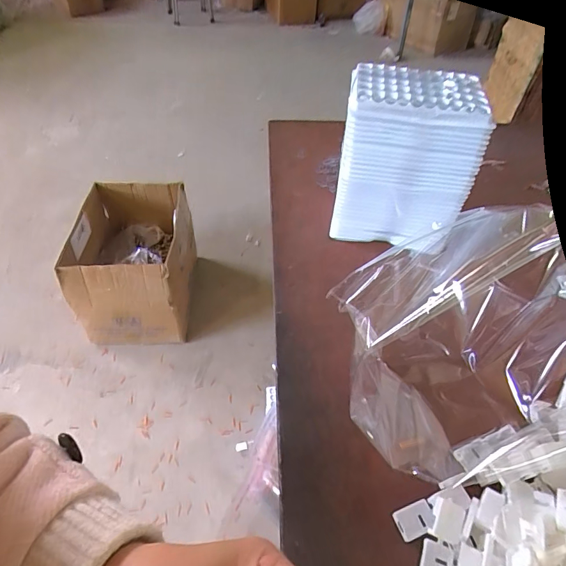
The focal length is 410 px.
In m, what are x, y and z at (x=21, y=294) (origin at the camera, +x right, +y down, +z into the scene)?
(-0.856, 0.039, 1.342)

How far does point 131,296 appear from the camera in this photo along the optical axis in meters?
1.028

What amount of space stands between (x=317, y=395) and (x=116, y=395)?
93.1 cm

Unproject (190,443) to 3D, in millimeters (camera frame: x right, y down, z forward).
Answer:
(-237, 407, 1043)

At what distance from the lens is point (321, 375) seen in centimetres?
36.7

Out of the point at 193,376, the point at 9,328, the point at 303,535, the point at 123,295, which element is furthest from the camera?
the point at 9,328

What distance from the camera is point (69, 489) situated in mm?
254

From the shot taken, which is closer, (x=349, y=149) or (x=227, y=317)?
(x=349, y=149)

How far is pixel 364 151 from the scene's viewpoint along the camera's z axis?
0.395 meters

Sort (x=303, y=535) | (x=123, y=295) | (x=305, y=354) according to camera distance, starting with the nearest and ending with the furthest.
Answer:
(x=303, y=535), (x=305, y=354), (x=123, y=295)

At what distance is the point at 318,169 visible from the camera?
1.895 ft

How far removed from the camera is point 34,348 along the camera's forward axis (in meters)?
1.251

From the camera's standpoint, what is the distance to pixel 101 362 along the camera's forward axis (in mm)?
1185

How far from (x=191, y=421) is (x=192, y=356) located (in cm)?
19.1

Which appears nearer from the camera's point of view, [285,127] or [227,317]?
[285,127]

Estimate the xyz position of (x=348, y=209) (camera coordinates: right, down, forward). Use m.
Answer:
(0.072, -0.080, 0.450)

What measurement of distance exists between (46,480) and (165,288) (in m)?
0.779

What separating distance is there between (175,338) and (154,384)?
0.460 feet

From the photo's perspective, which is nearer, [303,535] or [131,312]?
[303,535]

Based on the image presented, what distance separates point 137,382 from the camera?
114.2 centimetres

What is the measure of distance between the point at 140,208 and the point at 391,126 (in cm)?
105.9

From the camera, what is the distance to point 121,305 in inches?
41.30

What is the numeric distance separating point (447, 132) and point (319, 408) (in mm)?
272
